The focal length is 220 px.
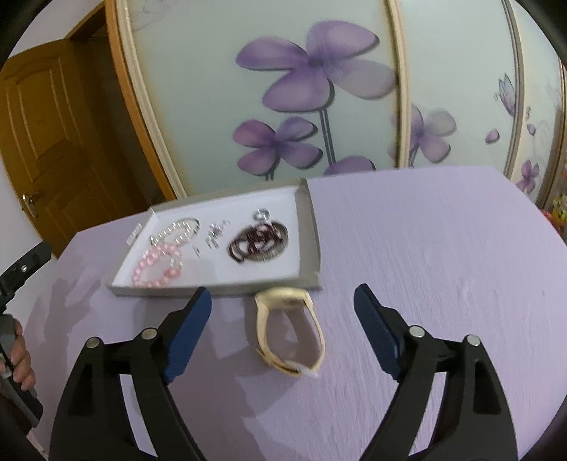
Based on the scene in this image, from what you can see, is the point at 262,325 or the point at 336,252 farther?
the point at 336,252

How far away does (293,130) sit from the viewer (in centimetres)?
62.6

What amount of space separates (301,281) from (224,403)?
133mm

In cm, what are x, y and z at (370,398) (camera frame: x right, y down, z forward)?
(6.8, 13.0, 12.2)

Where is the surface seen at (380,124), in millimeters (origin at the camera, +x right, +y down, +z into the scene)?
(316, -342, 599)

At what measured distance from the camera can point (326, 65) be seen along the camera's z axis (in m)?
0.486

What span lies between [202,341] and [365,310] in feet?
0.545

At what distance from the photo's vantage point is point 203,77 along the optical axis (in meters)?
0.497

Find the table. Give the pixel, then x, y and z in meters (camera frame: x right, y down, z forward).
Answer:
(443,248), at (0.193, 0.022, 0.211)

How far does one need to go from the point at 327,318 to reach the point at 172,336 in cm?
14.8

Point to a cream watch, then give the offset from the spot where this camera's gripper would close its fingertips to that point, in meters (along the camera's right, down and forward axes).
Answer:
[289,330], offset (0.005, 0.054, 0.054)

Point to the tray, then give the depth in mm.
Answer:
(308, 234), 266 mm

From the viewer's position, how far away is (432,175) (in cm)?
32.9

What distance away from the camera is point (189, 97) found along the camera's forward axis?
535 millimetres

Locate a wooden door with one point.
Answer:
(43,124)

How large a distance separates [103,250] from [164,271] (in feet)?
0.797

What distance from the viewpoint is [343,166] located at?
0.706 meters

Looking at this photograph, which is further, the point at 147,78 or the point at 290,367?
the point at 147,78

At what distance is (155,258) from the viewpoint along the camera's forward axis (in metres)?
0.283

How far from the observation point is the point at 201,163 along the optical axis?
690mm

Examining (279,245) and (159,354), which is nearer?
(159,354)
